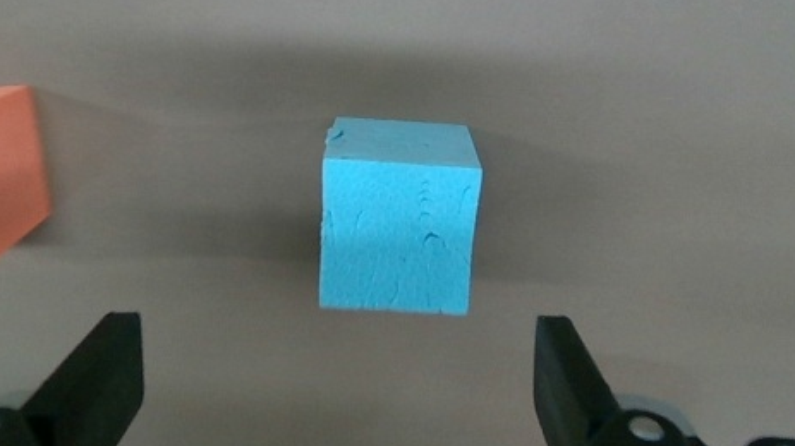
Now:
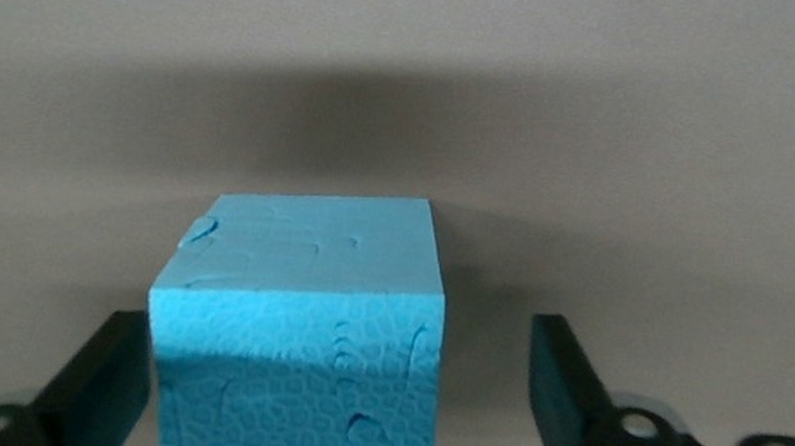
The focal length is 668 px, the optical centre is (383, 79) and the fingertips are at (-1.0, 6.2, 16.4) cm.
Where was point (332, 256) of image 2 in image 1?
[416, 149]
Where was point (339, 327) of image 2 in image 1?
[424, 183]
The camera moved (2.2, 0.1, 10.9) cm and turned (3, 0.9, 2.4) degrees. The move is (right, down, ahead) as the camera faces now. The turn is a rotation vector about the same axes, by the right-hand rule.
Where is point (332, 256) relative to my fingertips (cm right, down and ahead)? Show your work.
In image 1: (416, 149)
Lens distortion: small
Corrected for the turn = (416, 149) rotated by (-3, -0.9, -2.4) degrees = (409, 183)
Shift in x = 409 - 332 = 77 px
Pixels from centre = 409 - 383 = 26 px
Depth = (focal length · move right - pixels from centre · move ahead) / shift = (668 · 2.2 - 26 · 10.9) / 77 = (1469.6 - 283.4) / 77 = 1186.2 / 77 = 15.4 cm
Right of the camera = (x - centre x) · depth / focal length = (332 - 383) · 15.4 / 668 = -1.2 cm
Down from the camera = (y - centre y) · depth / focal length = (256 - 79) · 15.4 / 668 = 4.1 cm
Offset = (right, down, depth) - fingertips = (-1.2, 4.1, 15.4) - (-1.0, 6.2, 16.4) = (-0.2, -2.1, -1.0) cm
Would the fingertips close on that exact spot? no
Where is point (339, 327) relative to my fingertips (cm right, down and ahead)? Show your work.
In image 1: (424, 183)
Lens distortion: small
Corrected for the turn = (424, 183) rotated by (-3, -0.9, -2.4) degrees = (419, 217)
Shift in y = 217 - 327 = -110 px
Pixels from centre = 217 - 79 = 138 px
Depth = (focal length · move down - pixels from centre · move ahead) / shift = (668 · 0.1 - 138 · 10.9) / (-110) = (66.8 - 1504.2) / (-110) = -1437.4 / (-110) = 13.1 cm
Right of the camera = (x - centre x) · depth / focal length = (339 - 383) · 13.1 / 668 = -0.9 cm
Down from the camera = (y - centre y) · depth / focal length = (327 - 79) · 13.1 / 668 = 4.9 cm
Offset = (right, down, depth) - fingertips = (-0.9, 4.9, 13.1) - (-1.0, 6.2, 16.4) = (0.1, -1.3, -3.3) cm
Would the fingertips close on that exact spot? maybe
